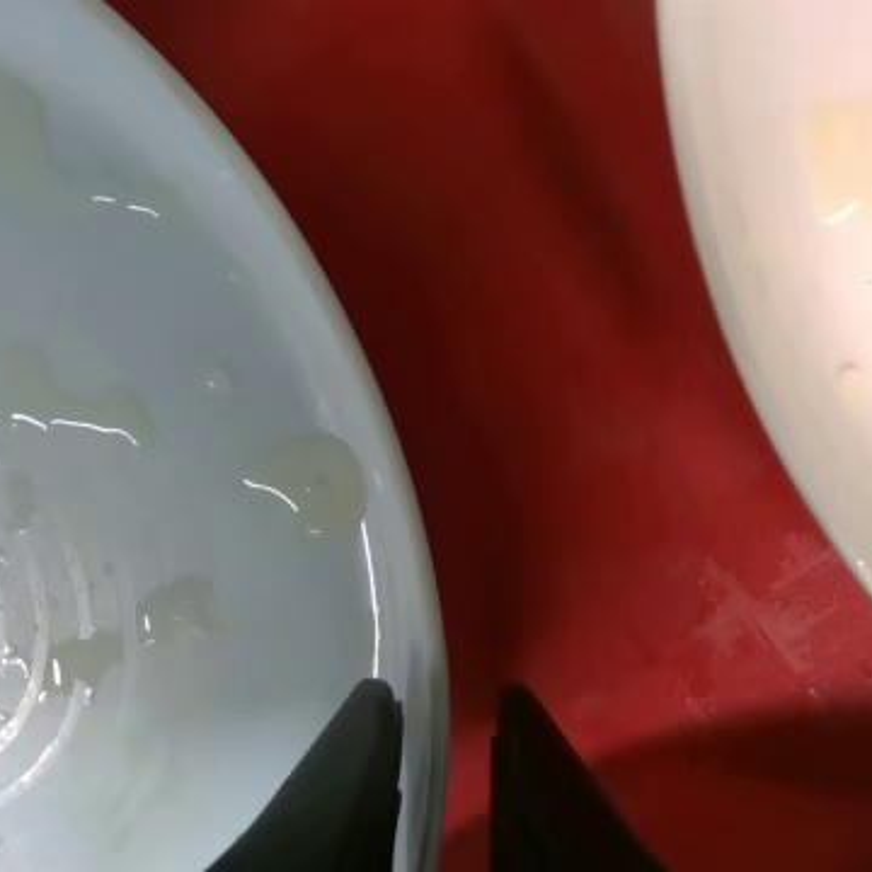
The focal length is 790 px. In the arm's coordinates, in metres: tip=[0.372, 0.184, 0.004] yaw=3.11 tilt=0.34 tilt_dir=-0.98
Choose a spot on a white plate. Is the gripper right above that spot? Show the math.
White plate: pixel (39, 461)
Where the gripper would land: (447, 696)
Error right in the image ≈ -0.060 m
Error up in the image ≈ 0.028 m
Image right, in the arm's axes = (cos(yaw), sin(yaw)) = (cos(3.11), sin(3.11)) = (-1.000, 0.032)
Image up, in the arm's axes = (-sin(yaw), cos(yaw)) = (-0.032, -1.000)
Move = error right × image right + error up × image up = -0.060 × (-1.000, 0.032) + 0.028 × (-0.032, -1.000) = (0.059, -0.030) m
New position = tip + move = (0.372, 0.184) + (0.059, -0.030) = (0.431, 0.154) m
Distance to move = √(0.059² + (-0.030)²) = 0.066 m
Lined up (within 0.02 m)? 0.066 ≥ 0.02, so no
